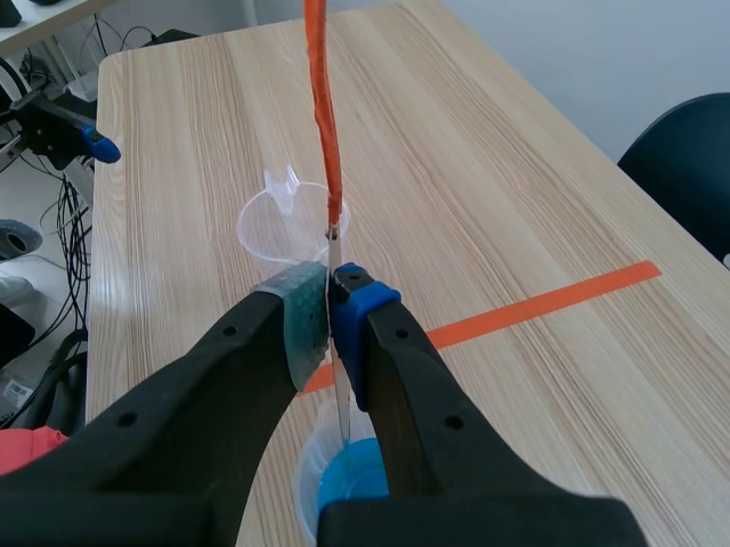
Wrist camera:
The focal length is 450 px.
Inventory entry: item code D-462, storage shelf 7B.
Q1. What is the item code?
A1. D-462

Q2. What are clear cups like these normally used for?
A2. Holding liquids

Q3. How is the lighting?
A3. The scene is evenly and brightly lit.

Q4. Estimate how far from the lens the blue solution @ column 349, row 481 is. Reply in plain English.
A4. In camera coordinates, the blue solution @ column 349, row 481 has a depth of 31.1 centimeters.

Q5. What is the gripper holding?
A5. It is holding a thin metal utensil with an orange upper part.

